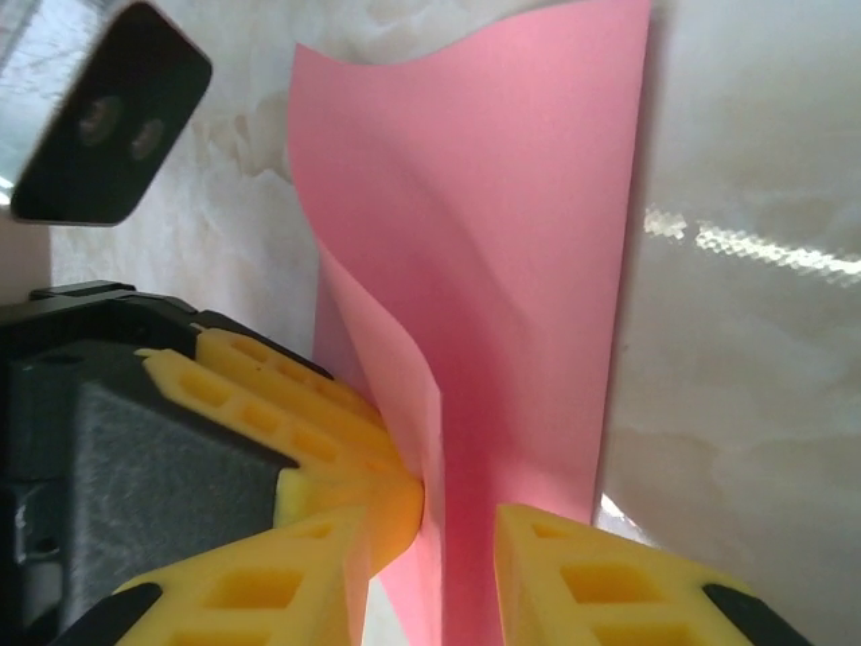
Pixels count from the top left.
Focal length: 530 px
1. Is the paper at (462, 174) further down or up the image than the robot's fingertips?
In the image, the paper at (462, 174) appears further up.
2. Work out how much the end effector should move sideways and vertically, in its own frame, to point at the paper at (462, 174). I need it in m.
The gripper should go 0.006 m to the right and 0.052 m up.
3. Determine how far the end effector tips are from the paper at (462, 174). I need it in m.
0.073 m in a straight line.
